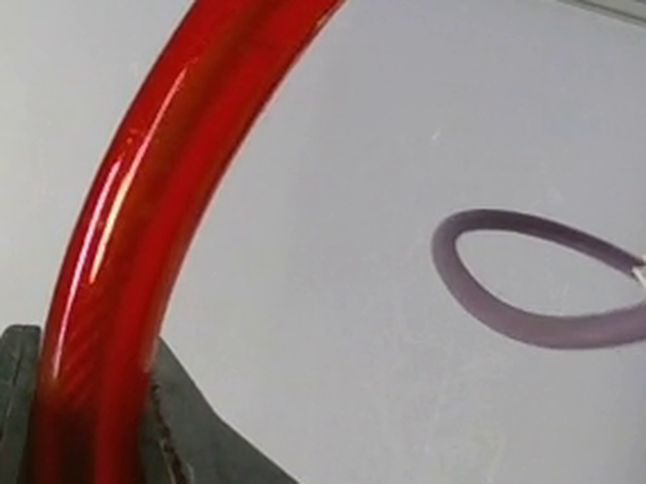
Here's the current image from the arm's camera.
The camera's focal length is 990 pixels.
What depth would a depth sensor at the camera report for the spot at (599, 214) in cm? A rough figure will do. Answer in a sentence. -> The z-distance from the camera to the spot at (599, 214) is 106 cm.
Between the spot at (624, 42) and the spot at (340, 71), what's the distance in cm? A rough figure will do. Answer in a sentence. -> The actual distance between the spot at (624, 42) and the spot at (340, 71) is close to 30 cm.
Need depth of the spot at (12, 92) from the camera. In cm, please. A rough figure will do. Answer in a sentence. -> The estimated depth of the spot at (12, 92) from the camera is 91 cm.
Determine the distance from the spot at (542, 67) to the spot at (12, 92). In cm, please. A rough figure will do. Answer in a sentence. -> In the real scene, the spot at (542, 67) and the spot at (12, 92) are separated by 53 cm, point to point.
